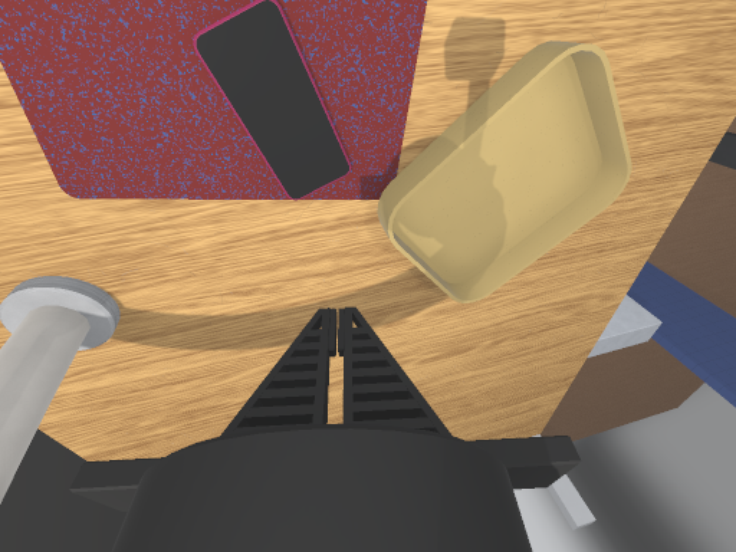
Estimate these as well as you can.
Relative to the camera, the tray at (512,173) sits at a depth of 36.8 centimetres.
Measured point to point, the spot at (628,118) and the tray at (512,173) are 14.4 centimetres apart.
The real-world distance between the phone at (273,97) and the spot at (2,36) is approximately 17.0 centimetres.
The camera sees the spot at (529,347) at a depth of 62.7 centimetres.
